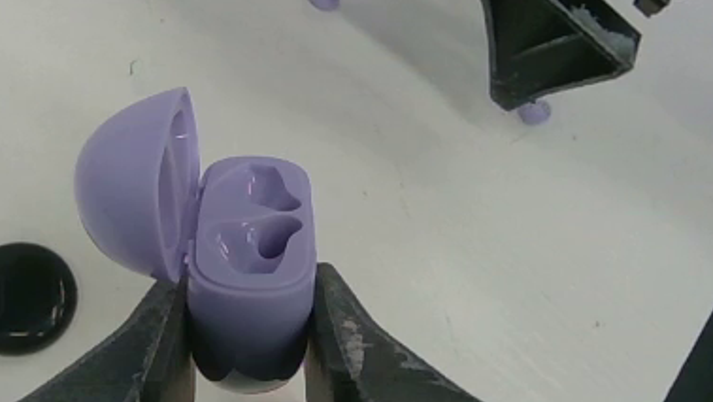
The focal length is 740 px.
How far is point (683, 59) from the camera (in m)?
0.443
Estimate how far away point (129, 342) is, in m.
0.102
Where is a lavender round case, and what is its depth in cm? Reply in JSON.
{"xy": [232, 227], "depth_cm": 11.8}
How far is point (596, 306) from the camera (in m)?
0.364
